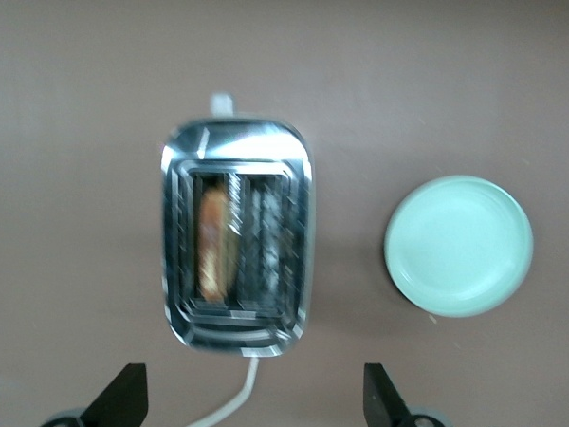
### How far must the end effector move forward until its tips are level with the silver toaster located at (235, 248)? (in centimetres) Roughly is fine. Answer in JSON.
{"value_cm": 22}

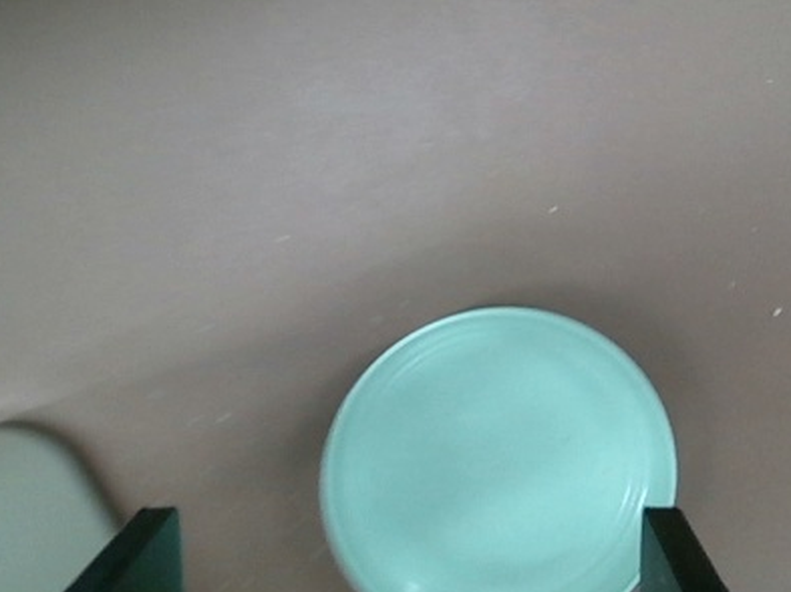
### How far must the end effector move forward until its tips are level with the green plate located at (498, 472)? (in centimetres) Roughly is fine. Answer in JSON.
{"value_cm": 28}

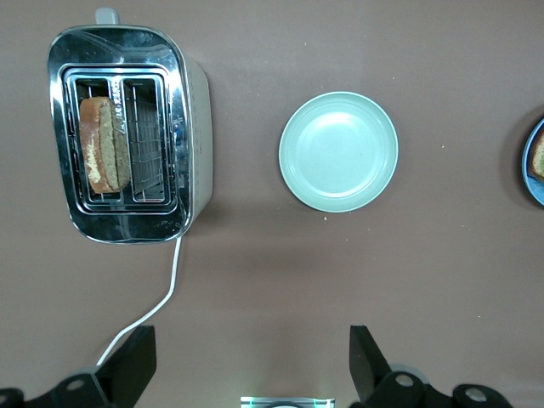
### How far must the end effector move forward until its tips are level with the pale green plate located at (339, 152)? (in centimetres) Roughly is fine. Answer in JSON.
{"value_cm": 41}

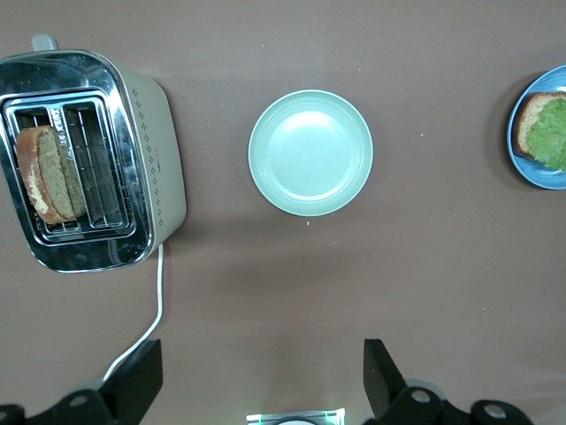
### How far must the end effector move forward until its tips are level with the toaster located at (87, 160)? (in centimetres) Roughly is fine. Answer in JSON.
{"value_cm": 25}

